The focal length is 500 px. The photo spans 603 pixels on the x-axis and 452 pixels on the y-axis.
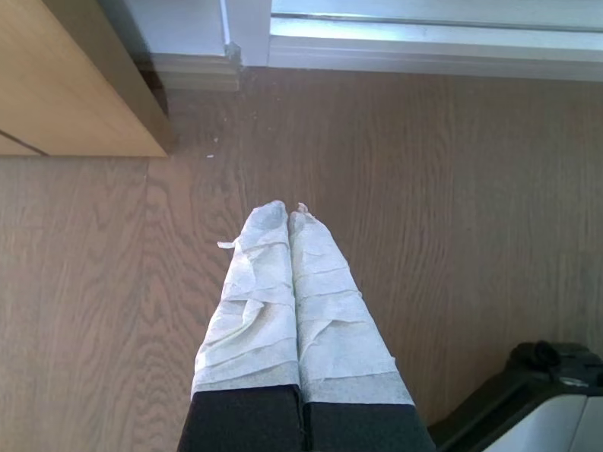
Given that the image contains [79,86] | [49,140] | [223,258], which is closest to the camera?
[79,86]

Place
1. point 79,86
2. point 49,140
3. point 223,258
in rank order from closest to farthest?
1. point 79,86
2. point 49,140
3. point 223,258

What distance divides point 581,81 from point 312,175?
0.376 meters

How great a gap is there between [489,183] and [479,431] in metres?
0.365

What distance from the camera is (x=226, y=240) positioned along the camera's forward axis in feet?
2.119

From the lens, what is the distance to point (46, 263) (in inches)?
24.09

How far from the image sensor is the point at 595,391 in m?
0.409

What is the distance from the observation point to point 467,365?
2.202 ft

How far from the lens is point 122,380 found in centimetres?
61.6

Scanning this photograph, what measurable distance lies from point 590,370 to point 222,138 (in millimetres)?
474

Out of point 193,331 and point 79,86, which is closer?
point 79,86

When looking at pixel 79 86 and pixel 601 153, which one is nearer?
pixel 79 86

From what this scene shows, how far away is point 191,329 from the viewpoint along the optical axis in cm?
63.1

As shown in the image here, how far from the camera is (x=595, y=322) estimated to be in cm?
69.2

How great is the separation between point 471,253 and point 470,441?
31.0 centimetres

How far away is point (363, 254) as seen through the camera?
26.20 inches

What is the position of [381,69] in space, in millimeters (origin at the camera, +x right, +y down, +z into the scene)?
(102, -206, 680)

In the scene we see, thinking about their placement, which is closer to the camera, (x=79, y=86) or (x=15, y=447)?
(x=79, y=86)

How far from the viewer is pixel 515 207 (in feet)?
2.266

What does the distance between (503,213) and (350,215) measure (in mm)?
201

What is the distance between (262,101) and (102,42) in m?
0.336

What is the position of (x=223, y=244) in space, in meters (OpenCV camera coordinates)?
(-0.100, 0.024, 0.612)

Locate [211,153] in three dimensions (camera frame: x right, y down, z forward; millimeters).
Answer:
(-121, -96, 652)
